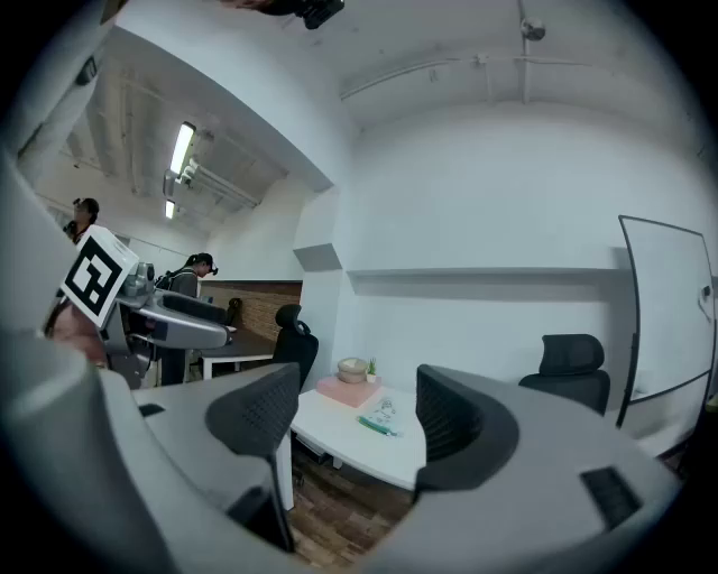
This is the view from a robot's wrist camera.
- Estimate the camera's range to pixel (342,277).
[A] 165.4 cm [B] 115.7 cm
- B
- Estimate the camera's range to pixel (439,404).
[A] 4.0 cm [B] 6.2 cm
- B
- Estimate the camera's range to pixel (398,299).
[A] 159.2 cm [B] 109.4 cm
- B
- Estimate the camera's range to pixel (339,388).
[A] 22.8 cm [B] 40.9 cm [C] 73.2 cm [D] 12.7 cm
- C
